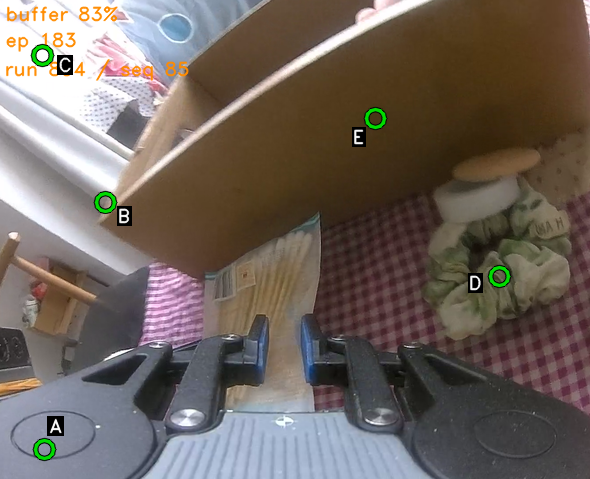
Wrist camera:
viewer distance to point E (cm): 16.4
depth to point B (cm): 105.6
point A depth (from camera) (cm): 3.8
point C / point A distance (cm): 266.1
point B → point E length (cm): 115.3
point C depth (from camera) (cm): 154.5
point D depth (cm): 12.8
